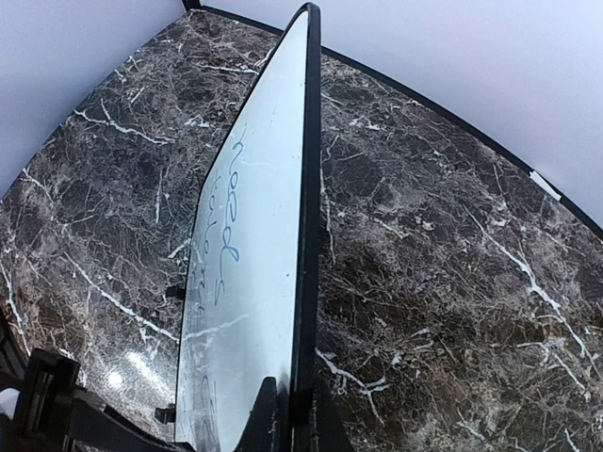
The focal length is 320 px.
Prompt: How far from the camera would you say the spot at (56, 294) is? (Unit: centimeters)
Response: 39.0 cm

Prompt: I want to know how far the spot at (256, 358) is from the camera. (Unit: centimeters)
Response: 11.4 cm

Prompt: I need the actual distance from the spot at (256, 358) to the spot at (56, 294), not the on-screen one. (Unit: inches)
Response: 17.5 in

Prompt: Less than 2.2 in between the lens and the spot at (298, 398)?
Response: no

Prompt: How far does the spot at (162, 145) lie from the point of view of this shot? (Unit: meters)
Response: 0.458 m

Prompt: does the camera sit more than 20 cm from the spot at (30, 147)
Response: yes

